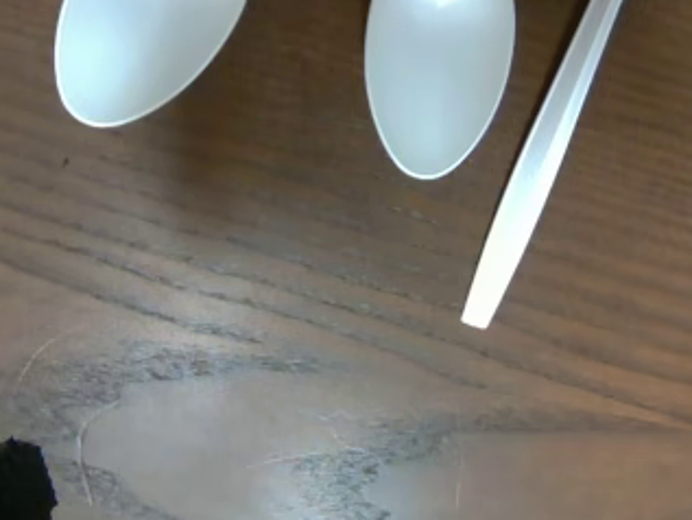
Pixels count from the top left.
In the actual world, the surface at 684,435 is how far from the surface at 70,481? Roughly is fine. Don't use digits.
One hundred eighty millimetres.

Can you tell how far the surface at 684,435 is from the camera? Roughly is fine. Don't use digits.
Two hundred thirteen millimetres.

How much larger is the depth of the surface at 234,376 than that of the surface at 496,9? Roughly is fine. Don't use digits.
Twenty-seven millimetres.

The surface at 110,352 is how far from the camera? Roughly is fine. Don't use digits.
One hundred ninety-six millimetres.

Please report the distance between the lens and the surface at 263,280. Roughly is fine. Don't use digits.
One hundred ninety-four millimetres.

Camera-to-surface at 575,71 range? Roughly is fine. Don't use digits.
One hundred eighty-six millimetres.

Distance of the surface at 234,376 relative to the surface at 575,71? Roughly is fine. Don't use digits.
One hundred twenty-five millimetres.

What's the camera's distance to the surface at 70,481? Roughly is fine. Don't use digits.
Two hundred four millimetres.

